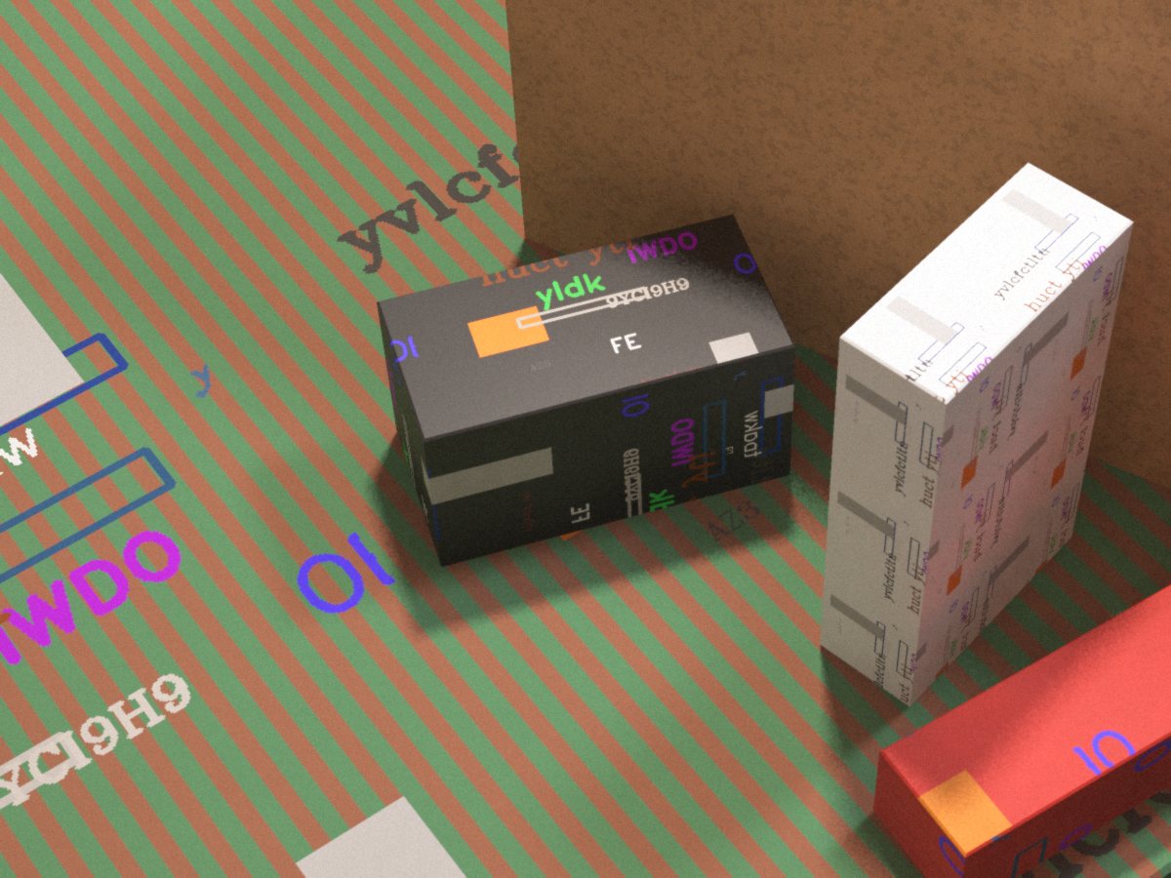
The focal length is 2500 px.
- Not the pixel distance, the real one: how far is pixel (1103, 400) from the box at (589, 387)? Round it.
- 18cm
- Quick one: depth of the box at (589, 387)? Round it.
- 81cm
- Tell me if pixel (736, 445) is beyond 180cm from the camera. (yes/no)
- no
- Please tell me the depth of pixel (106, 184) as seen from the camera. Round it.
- 98cm
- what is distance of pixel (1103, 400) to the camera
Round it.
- 85cm
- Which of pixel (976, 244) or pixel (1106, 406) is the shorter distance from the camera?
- pixel (976, 244)
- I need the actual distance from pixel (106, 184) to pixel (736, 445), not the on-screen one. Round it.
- 29cm
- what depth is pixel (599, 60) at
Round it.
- 86cm
